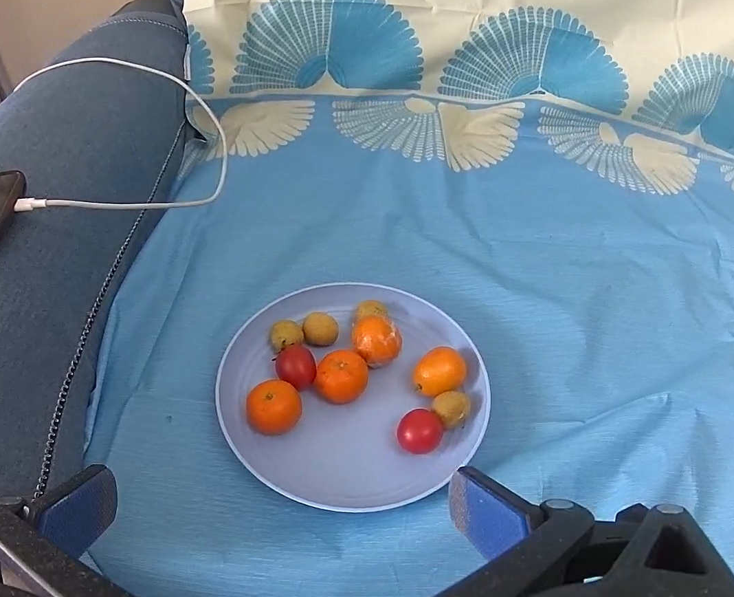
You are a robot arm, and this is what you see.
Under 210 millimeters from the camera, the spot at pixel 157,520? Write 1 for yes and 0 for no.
0

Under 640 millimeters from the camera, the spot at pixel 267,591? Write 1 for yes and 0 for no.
1

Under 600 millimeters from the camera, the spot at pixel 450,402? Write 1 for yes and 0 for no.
1

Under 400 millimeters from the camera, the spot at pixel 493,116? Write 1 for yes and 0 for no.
0

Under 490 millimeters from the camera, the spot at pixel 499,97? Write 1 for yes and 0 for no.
0

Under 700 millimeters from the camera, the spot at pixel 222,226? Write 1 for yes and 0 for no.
1

